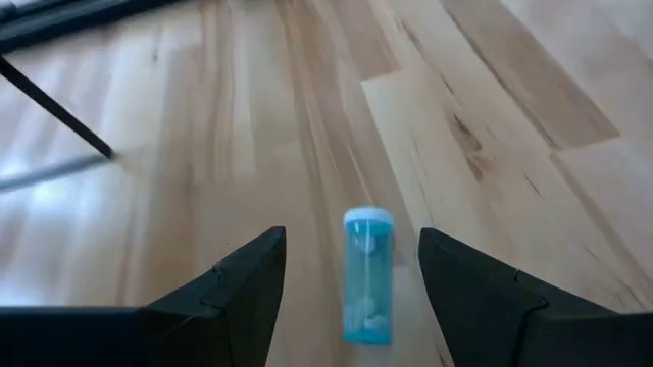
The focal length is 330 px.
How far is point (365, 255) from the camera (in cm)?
16.6
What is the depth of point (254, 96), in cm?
26.7
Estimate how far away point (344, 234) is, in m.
0.19
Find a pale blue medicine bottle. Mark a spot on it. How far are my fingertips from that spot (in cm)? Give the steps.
Where the fingertips would meet: at (359, 243), depth ≈ 11.0 cm
Pale blue medicine bottle: at (368, 219), depth ≈ 16.8 cm
Ahead = object depth − fingertip depth = 16.8 − 11.0 = 5.8 cm
Right of the fingertips ≈ 1.0 cm
Down from the fingertips ≈ -0.2 cm
Total distance = √(ahead² + right² + down²) = √(5.8² + 1.0² + (-0.2)²) = 5.9 cm
